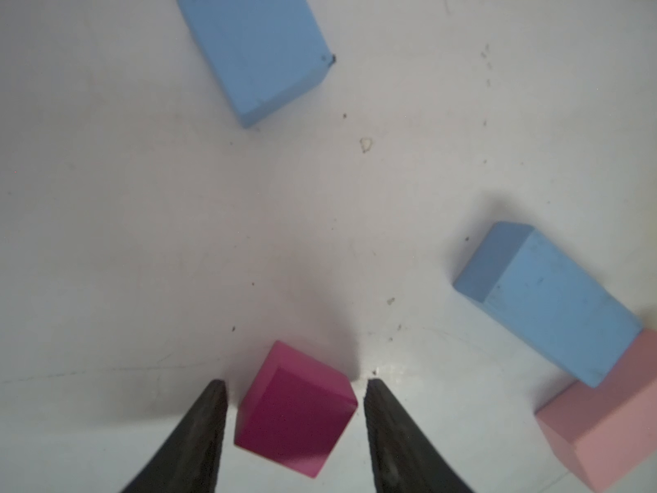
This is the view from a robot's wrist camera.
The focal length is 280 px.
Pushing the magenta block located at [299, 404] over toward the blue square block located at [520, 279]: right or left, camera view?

Right

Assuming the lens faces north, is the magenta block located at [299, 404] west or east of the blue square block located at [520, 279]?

West

